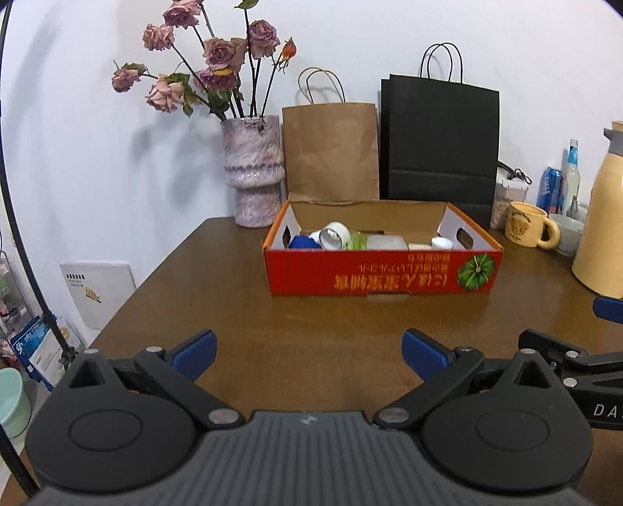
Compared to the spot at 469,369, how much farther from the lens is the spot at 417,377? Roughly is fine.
18 centimeters

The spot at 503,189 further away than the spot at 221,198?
no

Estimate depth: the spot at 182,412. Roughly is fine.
6 centimeters

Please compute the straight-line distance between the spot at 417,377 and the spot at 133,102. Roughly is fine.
88 centimeters

